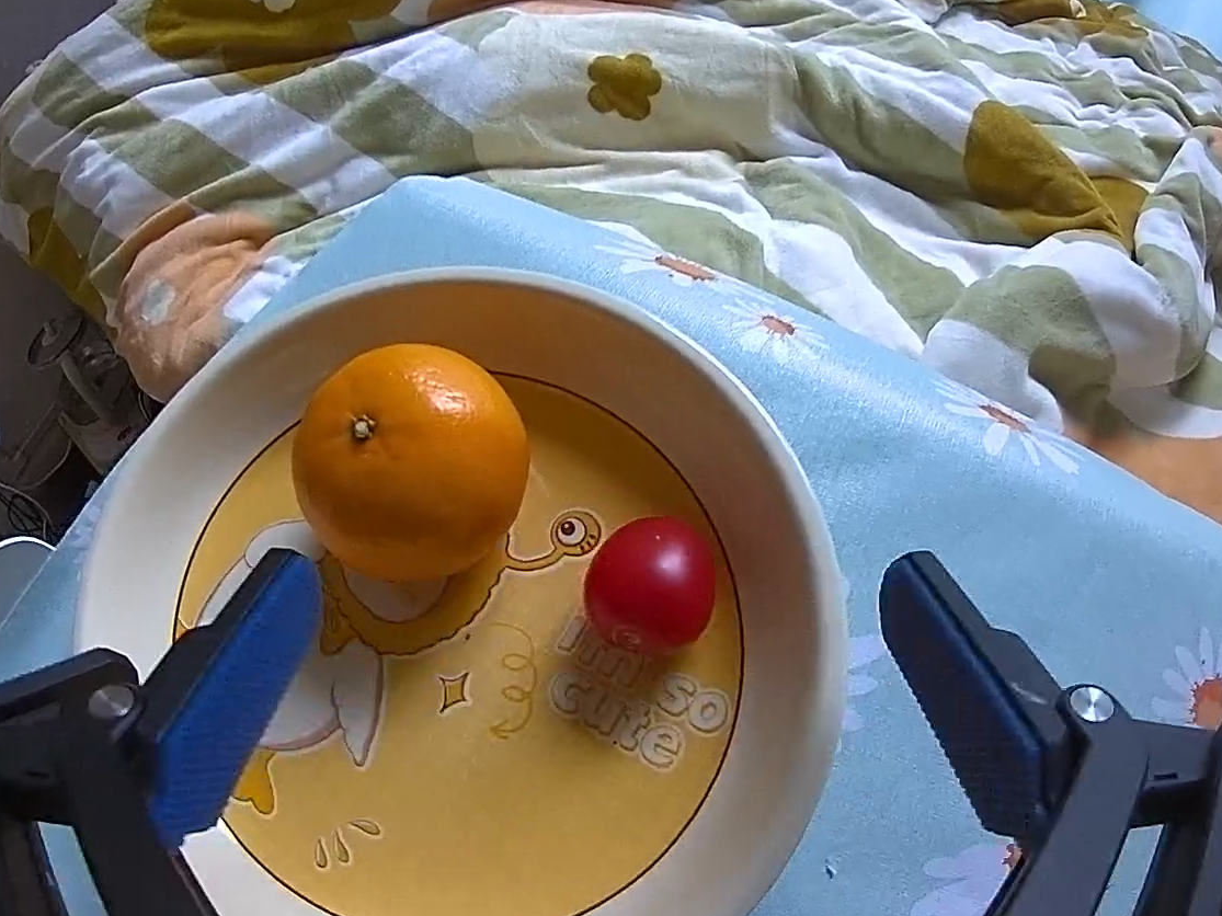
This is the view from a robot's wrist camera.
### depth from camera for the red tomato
Maybe 14.4 cm.

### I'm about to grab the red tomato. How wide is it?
About 3.0 cm across.

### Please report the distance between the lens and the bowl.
I'd say 13.5 cm.

